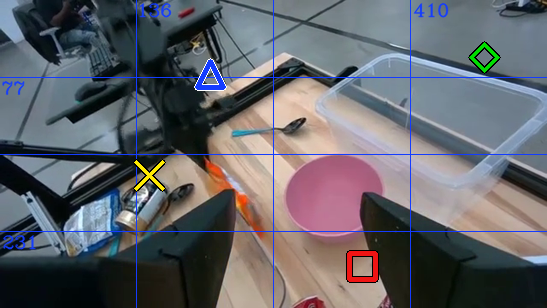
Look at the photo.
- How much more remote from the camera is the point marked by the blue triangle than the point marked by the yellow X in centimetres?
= 242.7
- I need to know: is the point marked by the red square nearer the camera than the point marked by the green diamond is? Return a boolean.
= true
